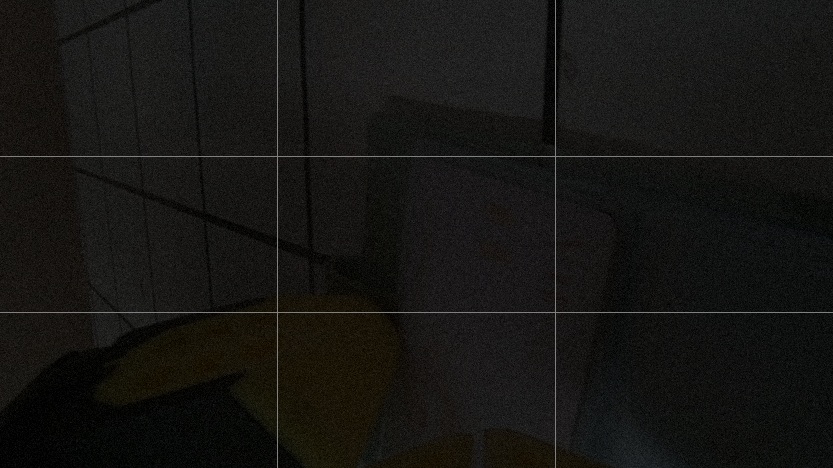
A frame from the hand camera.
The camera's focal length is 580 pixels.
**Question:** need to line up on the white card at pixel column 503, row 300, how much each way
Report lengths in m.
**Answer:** Right: 0.005 metres, up: 0.010 metres.

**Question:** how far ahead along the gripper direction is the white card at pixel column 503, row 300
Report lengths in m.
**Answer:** 0.033 metres.

